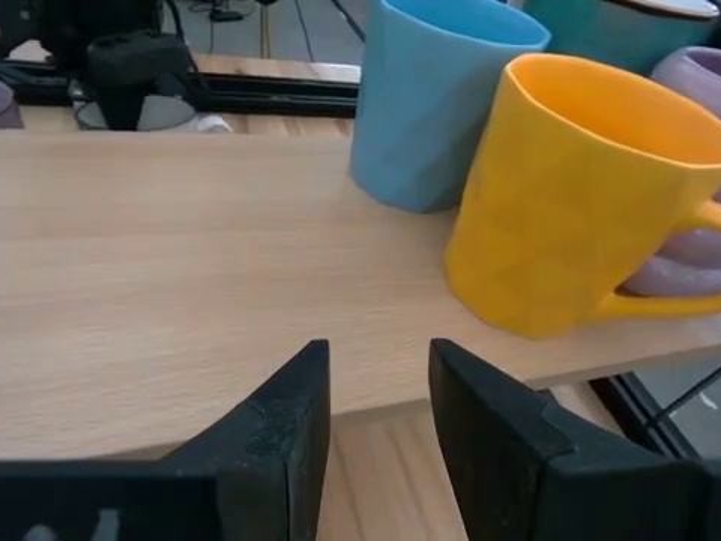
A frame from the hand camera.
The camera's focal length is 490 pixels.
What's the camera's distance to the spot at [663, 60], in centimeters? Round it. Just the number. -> 23
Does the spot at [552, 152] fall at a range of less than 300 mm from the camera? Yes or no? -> Yes.
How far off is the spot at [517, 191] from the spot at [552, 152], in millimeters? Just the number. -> 22
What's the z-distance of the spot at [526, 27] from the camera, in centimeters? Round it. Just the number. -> 25
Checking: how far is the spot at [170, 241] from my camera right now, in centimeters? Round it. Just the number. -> 22
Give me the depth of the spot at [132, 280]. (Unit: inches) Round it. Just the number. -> 8
